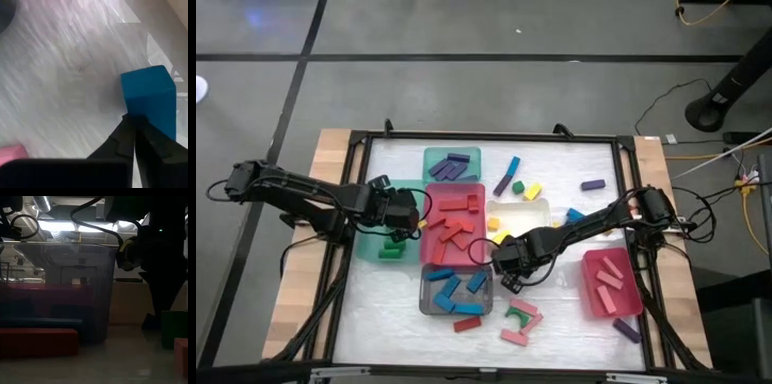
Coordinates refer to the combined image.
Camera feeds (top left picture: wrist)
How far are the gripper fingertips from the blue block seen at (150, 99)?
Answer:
I'd put it at 2.1 cm.
